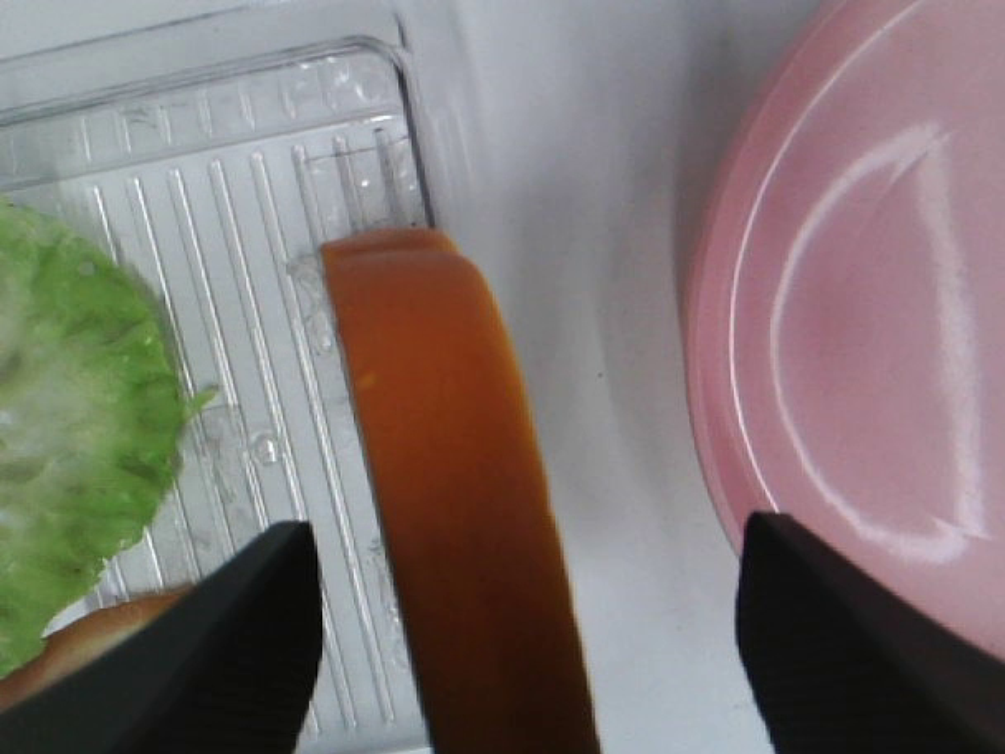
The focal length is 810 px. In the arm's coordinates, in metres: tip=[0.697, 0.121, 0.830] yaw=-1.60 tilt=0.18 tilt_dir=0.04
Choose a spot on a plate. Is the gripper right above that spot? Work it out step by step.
Plate: at (871, 288)
Going straight down, the gripper lands at: (525, 575)
Error right in the picture ≈ 0.087 m
Error up in the picture ≈ 0.036 m
Picture right, in the arm's axes = (cos(yaw), sin(yaw)) = (cos(-1.60), sin(-1.60)) = (-0.029, -1.000)
Picture up, in the arm's axes = (-sin(yaw), cos(yaw)) = (1.000, -0.029)
Move = error right × picture right + error up × picture up = 0.087 × (-0.029, -1.000) + 0.036 × (1.000, -0.029) = (0.033, -0.088) m
Target = tip + move = (0.697, 0.121) + (0.033, -0.088) = (0.730, 0.033) m
Distance to move = √(0.033² + (-0.088)²) = 0.094 m
Lined up (within 0.02 m)? 0.094 ≥ 0.02, so no
